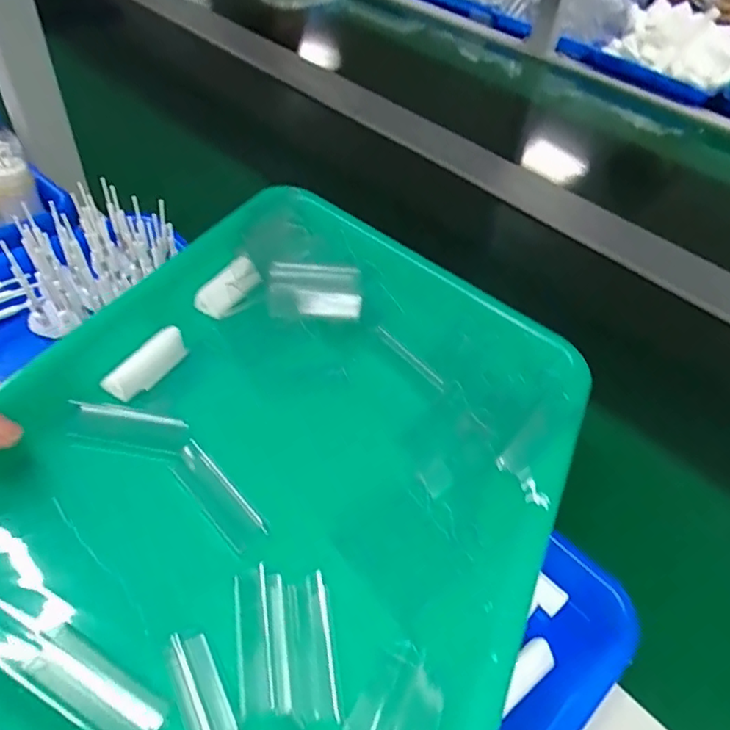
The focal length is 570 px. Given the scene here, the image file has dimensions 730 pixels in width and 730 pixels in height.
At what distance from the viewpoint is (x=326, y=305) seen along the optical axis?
346mm

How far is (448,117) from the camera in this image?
1.75 m

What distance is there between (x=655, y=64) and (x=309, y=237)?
93.2 centimetres

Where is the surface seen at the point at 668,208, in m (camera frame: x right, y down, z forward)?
(0.817, -0.420, 1.540)

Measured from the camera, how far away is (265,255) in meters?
0.35

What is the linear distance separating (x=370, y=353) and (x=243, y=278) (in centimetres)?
8.9

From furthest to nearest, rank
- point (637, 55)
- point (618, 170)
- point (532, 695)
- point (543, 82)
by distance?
point (618, 170), point (543, 82), point (637, 55), point (532, 695)

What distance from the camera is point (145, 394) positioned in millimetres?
289

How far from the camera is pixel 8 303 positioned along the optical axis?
42.8cm

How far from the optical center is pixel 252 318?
333mm

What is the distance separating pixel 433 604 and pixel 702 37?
3.904 ft

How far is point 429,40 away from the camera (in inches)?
56.02

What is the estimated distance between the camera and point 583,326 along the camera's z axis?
0.61 metres

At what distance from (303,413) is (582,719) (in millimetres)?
221

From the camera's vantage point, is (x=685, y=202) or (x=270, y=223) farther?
(x=685, y=202)

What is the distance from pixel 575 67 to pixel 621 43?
0.10 meters

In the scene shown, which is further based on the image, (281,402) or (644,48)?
(644,48)

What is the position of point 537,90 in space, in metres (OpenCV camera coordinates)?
(0.370, -0.587, 1.224)

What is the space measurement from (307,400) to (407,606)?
12.2 centimetres

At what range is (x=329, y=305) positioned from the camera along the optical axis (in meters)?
0.35

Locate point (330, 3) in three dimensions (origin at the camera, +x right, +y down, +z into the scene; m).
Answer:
(-0.102, -1.085, 1.717)

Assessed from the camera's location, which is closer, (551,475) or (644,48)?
(551,475)

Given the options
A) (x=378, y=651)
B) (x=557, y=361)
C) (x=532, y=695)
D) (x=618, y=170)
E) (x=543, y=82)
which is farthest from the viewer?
(x=618, y=170)
